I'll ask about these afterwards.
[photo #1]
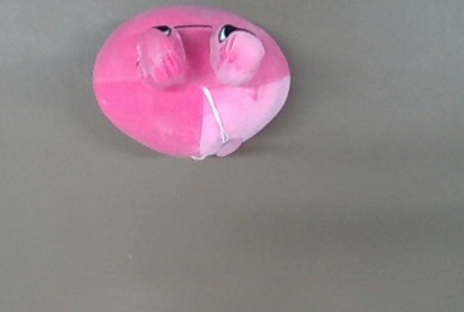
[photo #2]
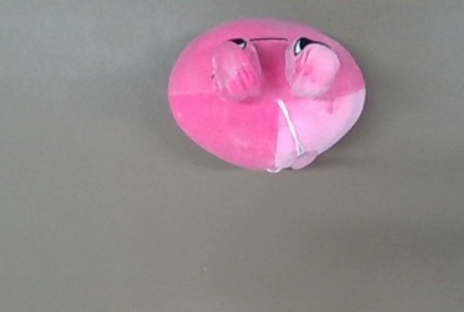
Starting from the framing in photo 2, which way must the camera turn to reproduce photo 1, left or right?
right

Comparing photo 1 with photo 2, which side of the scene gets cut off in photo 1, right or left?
left

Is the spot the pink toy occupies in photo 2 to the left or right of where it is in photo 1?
right

